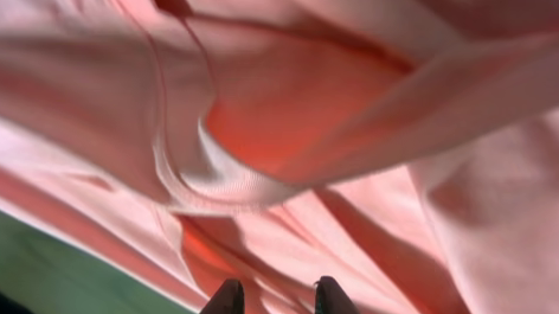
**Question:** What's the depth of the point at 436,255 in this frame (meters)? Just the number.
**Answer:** 0.134

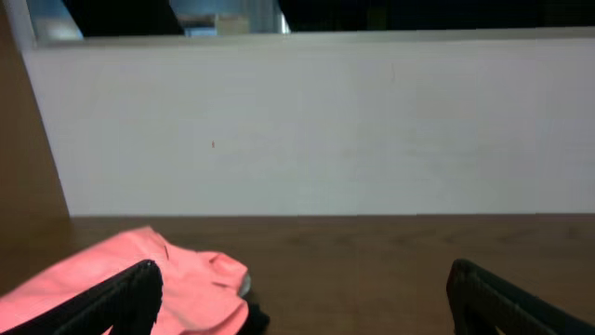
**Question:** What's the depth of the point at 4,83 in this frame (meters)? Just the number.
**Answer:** 0.559

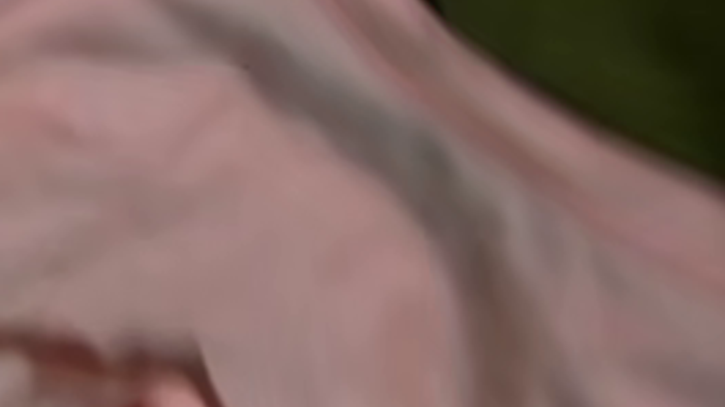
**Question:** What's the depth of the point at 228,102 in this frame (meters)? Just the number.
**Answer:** 0.251

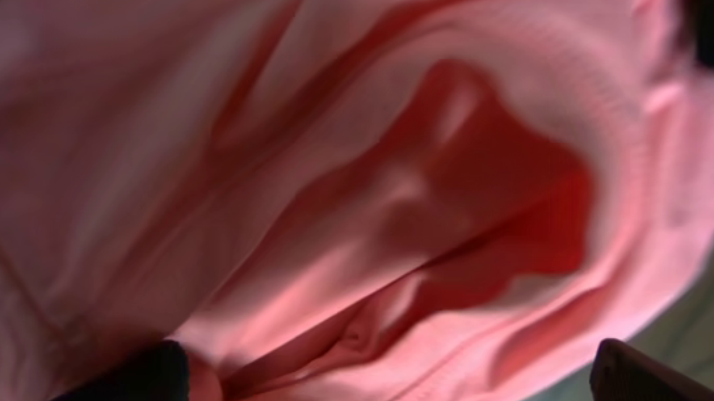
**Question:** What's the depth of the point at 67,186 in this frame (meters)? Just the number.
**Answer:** 0.092

